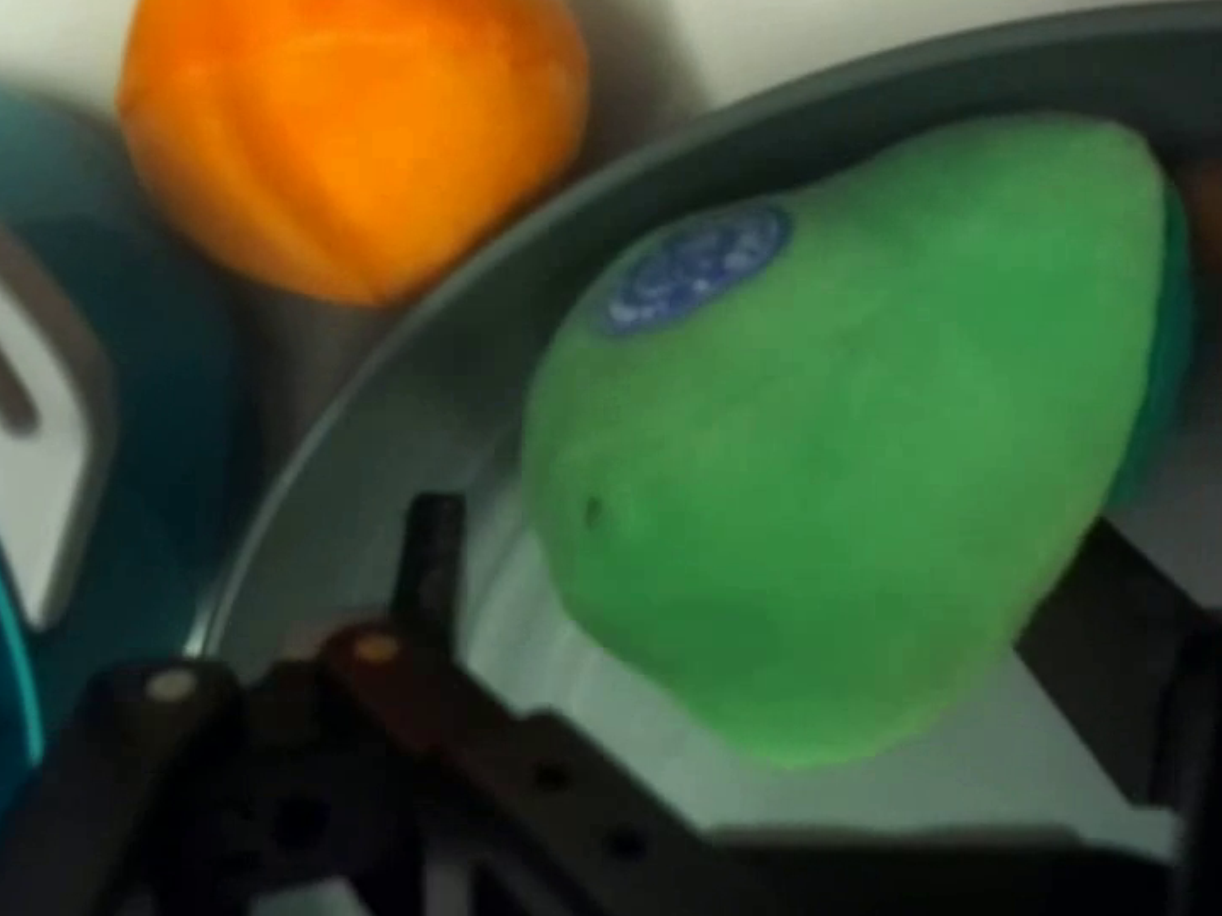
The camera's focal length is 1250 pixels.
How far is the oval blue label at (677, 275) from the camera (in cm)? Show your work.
Physical size ≈ 2.2 cm
Opposite edges: (603, 320), (784, 212)
Size in pixels = √((784 − 603)² + (320 − 212)²) = 211 px
Distance from the camera = focal length × physical size / size in pixels = 1250 × 2.2 / 211 = 13.0 cm
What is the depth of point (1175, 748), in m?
0.130
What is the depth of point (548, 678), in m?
0.198
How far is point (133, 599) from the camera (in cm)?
14.6
